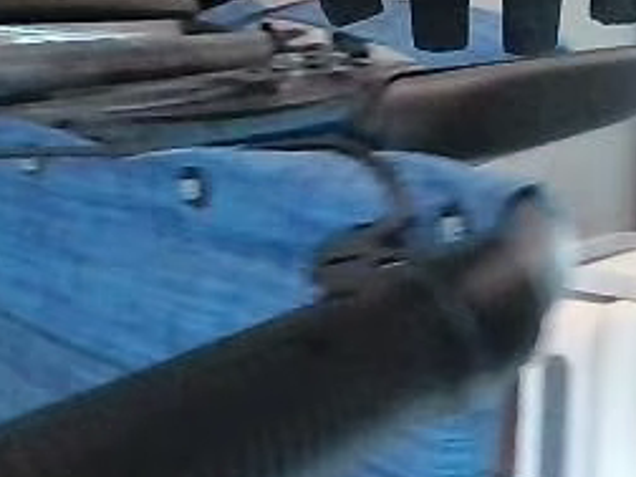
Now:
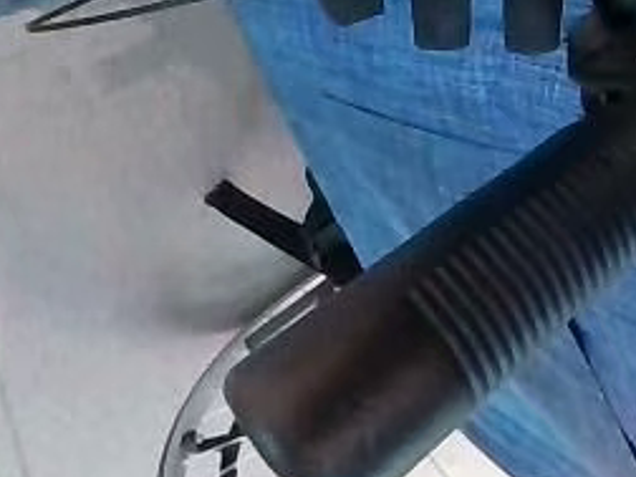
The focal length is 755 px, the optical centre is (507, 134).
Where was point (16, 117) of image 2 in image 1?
out of view
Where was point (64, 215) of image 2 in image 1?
out of view
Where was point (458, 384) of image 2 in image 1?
on the gripper
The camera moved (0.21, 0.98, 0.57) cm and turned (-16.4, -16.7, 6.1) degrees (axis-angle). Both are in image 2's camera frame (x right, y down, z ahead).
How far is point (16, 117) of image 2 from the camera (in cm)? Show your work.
Match in image 1: out of view, so can't triangulate
Estimated depth ≈ 70.4 cm
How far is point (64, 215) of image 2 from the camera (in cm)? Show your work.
Match in image 1: out of view, so can't triangulate
Estimated depth ≈ 74.7 cm
